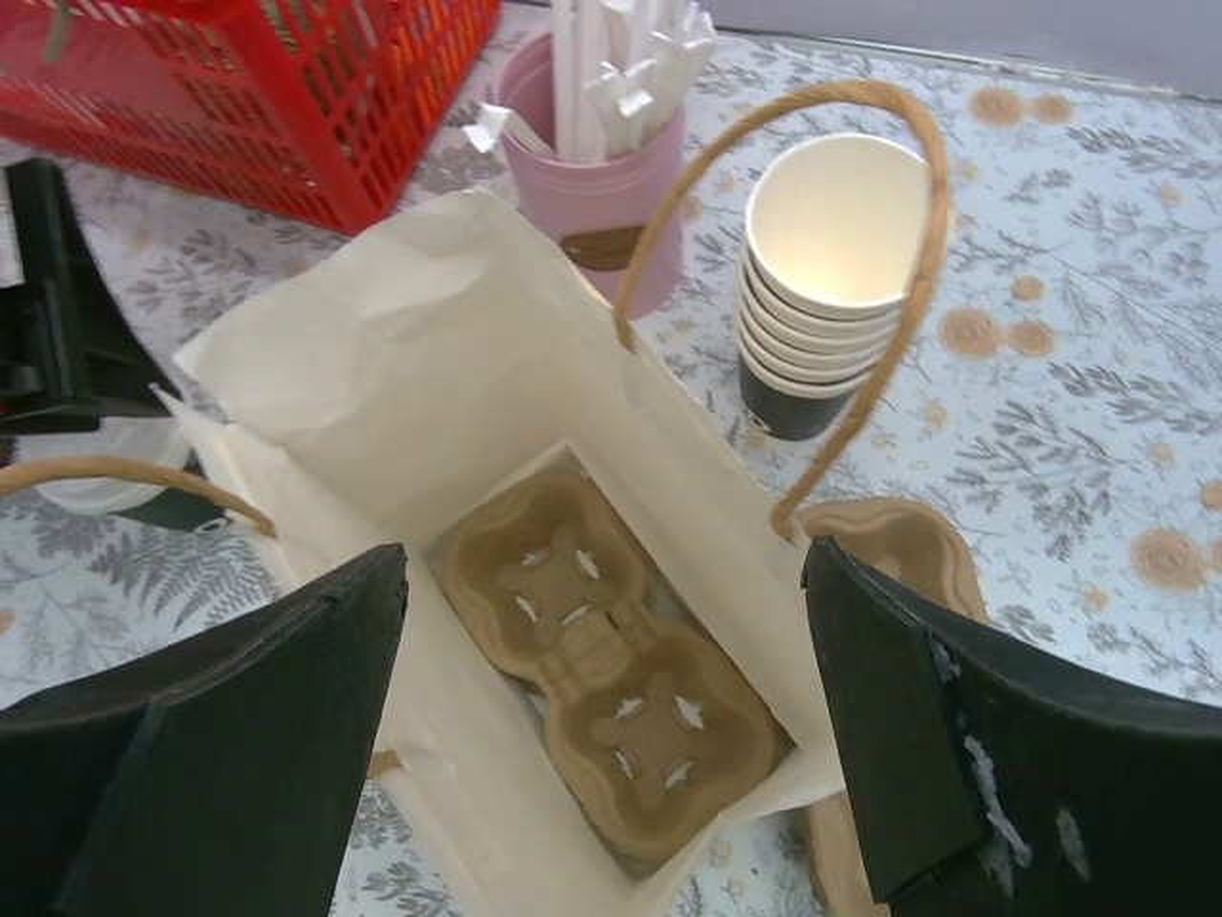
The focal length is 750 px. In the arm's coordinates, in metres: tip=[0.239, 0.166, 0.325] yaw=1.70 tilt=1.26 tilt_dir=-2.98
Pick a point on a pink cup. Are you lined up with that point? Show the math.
Pink cup: pixel (592, 209)
Where the gripper would land if it went straight down: (661, 697)
Gap right in the picture ~ -0.029 m
Gap up in the picture ~ 0.249 m
Picture right, in the arm's axes = (cos(yaw), sin(yaw)) = (cos(1.70), sin(1.70)) = (-0.129, 0.992)
Picture up, in the arm's axes = (-sin(yaw), cos(yaw)) = (-0.992, -0.129)
Move = gap right * picture right + gap up * picture up = -0.029 * (-0.129, 0.992) + 0.249 * (-0.992, -0.129) = (-0.243, -0.061) m
Goal = tip + move = (0.239, 0.166) + (-0.243, -0.061) = (-0.004, 0.105) m
Distance to move = sqrt((-0.243)**2 + (-0.061)**2) = 0.251 m
Lined up (within 0.02 m)? 0.251 >= 0.02, so no
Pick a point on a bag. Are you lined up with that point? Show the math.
Bag: pixel (396, 381)
Where the gripper would land if it went straight down: (661, 697)
Gap right in the picture ~ -0.093 m
Gap up in the picture ~ 0.100 m
Picture right, in the arm's axes = (cos(yaw), sin(yaw)) = (cos(1.70), sin(1.70)) = (-0.129, 0.992)
Picture up, in the arm's axes = (-sin(yaw), cos(yaw)) = (-0.992, -0.129)
Move = gap right * picture right + gap up * picture up = -0.093 * (-0.129, 0.992) + 0.100 * (-0.992, -0.129) = (-0.087, -0.105) m
Goal = tip + move = (0.239, 0.166) + (-0.087, -0.105) = (0.152, 0.061) m
Distance to move = sqrt((-0.087)**2 + (-0.105)**2) = 0.136 m
Lined up (within 0.02 m)? 0.136 >= 0.02, so no
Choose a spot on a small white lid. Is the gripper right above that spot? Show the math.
Small white lid: pixel (155, 440)
Where the gripper would land if it went straight down: (661, 697)
Gap right in the picture ~ -0.258 m
Gap up in the picture ~ 0.118 m
Picture right, in the arm's axes = (cos(yaw), sin(yaw)) = (cos(1.70), sin(1.70)) = (-0.129, 0.992)
Picture up, in the arm's axes = (-sin(yaw), cos(yaw)) = (-0.992, -0.129)
Move = gap right * picture right + gap up * picture up = -0.258 * (-0.129, 0.992) + 0.118 * (-0.992, -0.129) = (-0.084, -0.271) m
Goal = tip + move = (0.239, 0.166) + (-0.084, -0.271) = (0.155, -0.105) m
Distance to move = sqrt((-0.084)**2 + (-0.271)**2) = 0.284 m
Lined up (within 0.02 m)? 0.284 >= 0.02, so no
